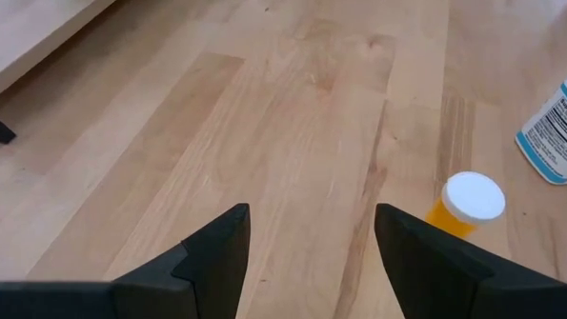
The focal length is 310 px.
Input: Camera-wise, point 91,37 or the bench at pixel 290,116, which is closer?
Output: The bench at pixel 290,116 is closer.
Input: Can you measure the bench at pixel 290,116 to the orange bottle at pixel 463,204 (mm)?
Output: My estimate is 153 millimeters.
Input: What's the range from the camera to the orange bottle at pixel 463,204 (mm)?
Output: Maybe 142 millimeters.
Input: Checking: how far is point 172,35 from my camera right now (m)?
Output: It's roughly 0.338 meters from the lens.
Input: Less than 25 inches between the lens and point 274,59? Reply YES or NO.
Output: YES
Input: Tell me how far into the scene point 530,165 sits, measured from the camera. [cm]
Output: Maybe 22.5 centimeters.
